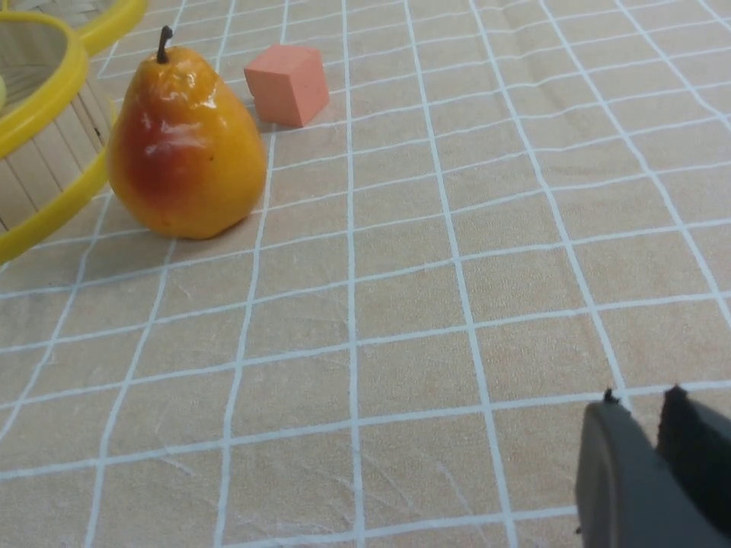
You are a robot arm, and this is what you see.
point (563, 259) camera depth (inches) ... 12
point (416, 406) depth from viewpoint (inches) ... 10
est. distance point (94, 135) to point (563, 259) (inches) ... 12
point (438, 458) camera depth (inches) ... 10
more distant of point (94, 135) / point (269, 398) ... point (94, 135)
